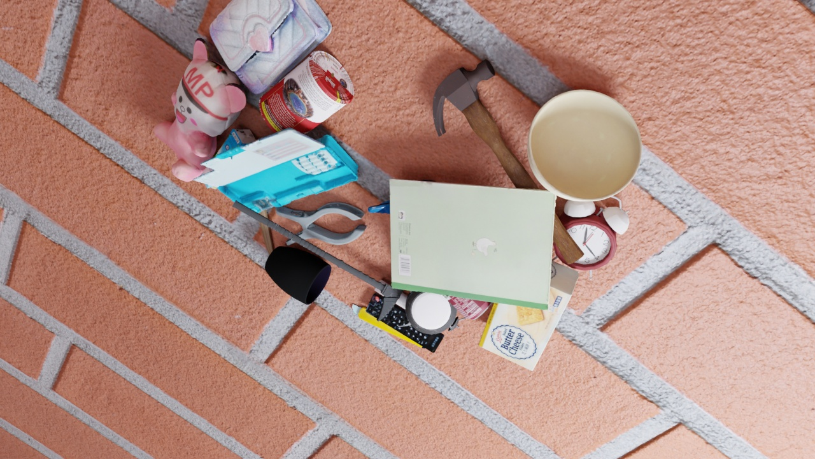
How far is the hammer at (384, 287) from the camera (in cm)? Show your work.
Opposite edges: (232, 204), (399, 295)
True size parallel to the image plane ≈ 32.6 cm
Apparent size = √((399 - 232)² + (295 - 204)²) = 190 px
Focal length ≈ 580 px
Depth = focal length × true size / apparent size = 580 × 32.6 / 190 = 99.5 cm
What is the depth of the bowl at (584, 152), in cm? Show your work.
Opposite edges: (527, 145), (641, 145)
True size parallel to the image plane ≈ 15.5 cm
Apparent size = 641 - 527 = 114 px
Depth = focal length × true size / apparent size = 580 × 15.5 / 114 = 78.9 cm
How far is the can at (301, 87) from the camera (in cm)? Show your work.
Opposite edges: (272, 128), (343, 67)
True size parallel to the image plane ≈ 14.0 cm
Apparent size = √((343 - 272)² + (128 - 67)²) = 94 px
Depth = focal length × true size / apparent size = 580 × 14.0 / 94 = 86.4 cm
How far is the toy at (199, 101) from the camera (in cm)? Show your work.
Opposite edges: (224, 66), (173, 174)
True size parallel to the image plane ≈ 19.1 cm
Apparent size = √((224 - 173)² + (174 - 66)²) = 119 px
Depth = focal length × true size / apparent size = 580 × 19.1 / 119 = 93.1 cm
